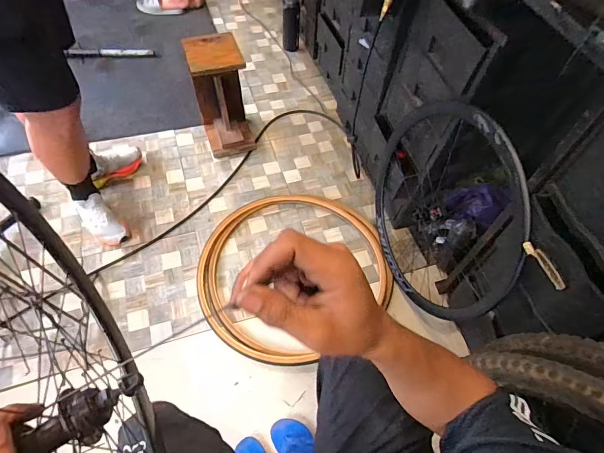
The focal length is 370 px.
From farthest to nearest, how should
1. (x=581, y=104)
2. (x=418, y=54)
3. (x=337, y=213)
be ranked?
(x=337, y=213), (x=418, y=54), (x=581, y=104)

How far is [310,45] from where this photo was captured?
2010 mm

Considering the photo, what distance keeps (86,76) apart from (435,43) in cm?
169.8

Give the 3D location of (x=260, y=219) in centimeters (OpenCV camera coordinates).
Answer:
(-15.8, -2.3, 143.4)

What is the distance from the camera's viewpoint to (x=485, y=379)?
0.387 meters

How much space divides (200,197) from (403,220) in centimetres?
80.0

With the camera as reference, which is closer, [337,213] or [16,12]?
[16,12]

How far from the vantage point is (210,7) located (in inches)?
89.60

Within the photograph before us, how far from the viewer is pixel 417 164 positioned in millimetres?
1232

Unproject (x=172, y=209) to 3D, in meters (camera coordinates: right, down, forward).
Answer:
(-0.500, -0.062, 1.451)

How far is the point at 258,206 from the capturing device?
57.74 inches

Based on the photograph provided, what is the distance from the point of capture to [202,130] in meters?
1.692

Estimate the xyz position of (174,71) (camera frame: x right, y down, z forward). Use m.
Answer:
(-0.640, -0.773, 1.932)

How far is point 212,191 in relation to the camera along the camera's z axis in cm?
150.9

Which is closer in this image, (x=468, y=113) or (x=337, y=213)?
(x=468, y=113)

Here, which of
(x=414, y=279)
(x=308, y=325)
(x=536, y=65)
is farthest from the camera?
(x=414, y=279)

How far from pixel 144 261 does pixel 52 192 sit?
0.498 m

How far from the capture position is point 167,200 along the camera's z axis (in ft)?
4.832

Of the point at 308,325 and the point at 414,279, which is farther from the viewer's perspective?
the point at 414,279

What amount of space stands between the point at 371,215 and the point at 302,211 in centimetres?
27.8

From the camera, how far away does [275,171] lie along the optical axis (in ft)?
5.178

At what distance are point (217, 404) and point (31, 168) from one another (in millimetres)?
1250

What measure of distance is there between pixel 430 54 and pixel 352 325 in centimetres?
103.2
